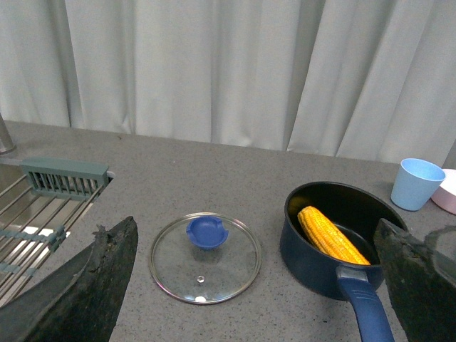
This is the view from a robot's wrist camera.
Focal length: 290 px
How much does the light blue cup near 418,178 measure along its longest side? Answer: It comes to about 10.3 centimetres.
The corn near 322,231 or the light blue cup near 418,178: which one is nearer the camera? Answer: That would be the corn.
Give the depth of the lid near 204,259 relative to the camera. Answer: 42.9 centimetres from the camera.
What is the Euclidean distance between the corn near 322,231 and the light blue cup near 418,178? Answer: Close to 24.2 centimetres.
